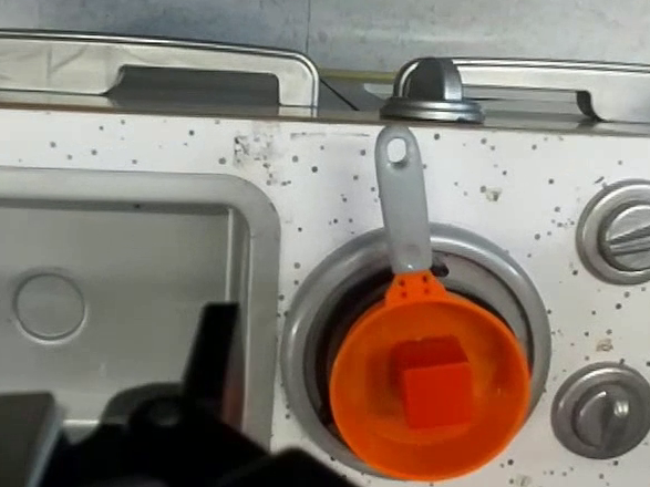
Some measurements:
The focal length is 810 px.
From the viewpoint of this photo, the orange block seen at (436, 384) is 361 mm away.
The coil burner seen at (303, 349) lies at a distance from the tabletop seen at (329, 183) of about 83 mm.
In camera coordinates, the orange pan seen at (364, 406) has a depth of 380 mm.
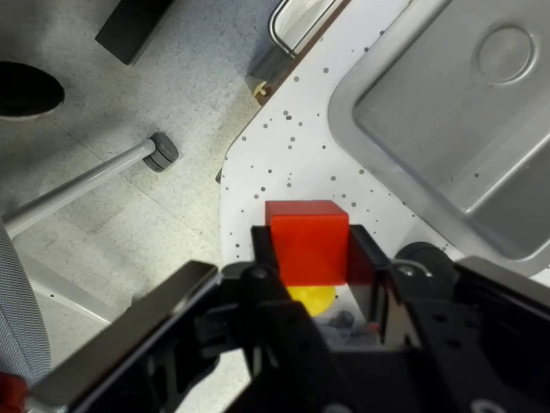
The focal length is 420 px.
From the viewpoint of this photo, the block seen at (310, 250) is 166 mm away.
The block seen at (310, 250) lies at a distance from the speckled white counter seen at (277, 164) of about 107 mm.
In camera coordinates, the speckled white counter seen at (277, 164) has a depth of 263 mm.
